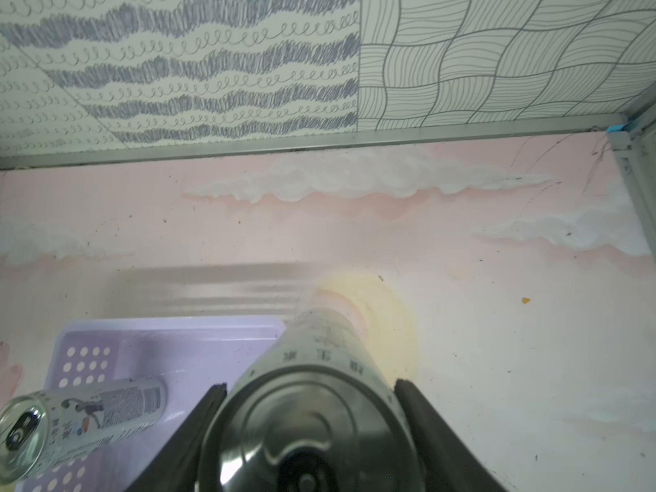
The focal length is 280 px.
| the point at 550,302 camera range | 13.4 inches |
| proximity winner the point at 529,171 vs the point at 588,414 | the point at 588,414 |
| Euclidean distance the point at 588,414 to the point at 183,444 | 15.8 inches |
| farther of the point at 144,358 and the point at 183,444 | the point at 144,358 |
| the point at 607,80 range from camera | 15.0 inches |
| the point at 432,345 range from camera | 13.1 inches |
